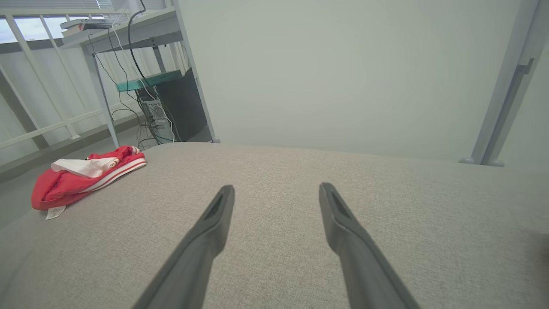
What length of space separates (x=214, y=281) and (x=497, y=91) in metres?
0.765

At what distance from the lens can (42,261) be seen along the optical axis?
293 mm

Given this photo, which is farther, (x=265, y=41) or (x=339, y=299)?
(x=265, y=41)

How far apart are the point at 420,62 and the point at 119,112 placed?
108.61 inches

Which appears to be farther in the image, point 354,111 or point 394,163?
point 354,111

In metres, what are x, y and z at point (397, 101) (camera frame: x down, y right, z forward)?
(-0.211, 0.366, 0.617)

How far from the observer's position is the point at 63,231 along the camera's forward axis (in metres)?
0.337

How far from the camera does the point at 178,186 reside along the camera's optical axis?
1.282ft

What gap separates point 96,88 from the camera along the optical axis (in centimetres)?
141.4

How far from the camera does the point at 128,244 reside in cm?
28.7

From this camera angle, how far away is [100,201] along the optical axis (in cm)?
39.1

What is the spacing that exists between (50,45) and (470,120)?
290.2 centimetres

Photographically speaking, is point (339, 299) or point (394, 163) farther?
point (394, 163)

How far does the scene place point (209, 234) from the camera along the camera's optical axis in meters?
0.076

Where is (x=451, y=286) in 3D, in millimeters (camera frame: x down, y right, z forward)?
(103, 162, 184)

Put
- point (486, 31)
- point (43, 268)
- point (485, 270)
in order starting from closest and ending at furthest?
1. point (485, 270)
2. point (43, 268)
3. point (486, 31)

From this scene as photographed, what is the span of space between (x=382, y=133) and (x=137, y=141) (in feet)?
6.886

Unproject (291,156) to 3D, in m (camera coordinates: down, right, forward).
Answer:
(-0.034, 0.038, 0.456)

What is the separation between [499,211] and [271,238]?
28.7cm

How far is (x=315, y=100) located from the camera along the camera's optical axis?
0.721 m

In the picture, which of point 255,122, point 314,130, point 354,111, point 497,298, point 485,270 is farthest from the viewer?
point 255,122

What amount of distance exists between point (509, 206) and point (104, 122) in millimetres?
2998

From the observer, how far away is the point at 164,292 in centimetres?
5.5
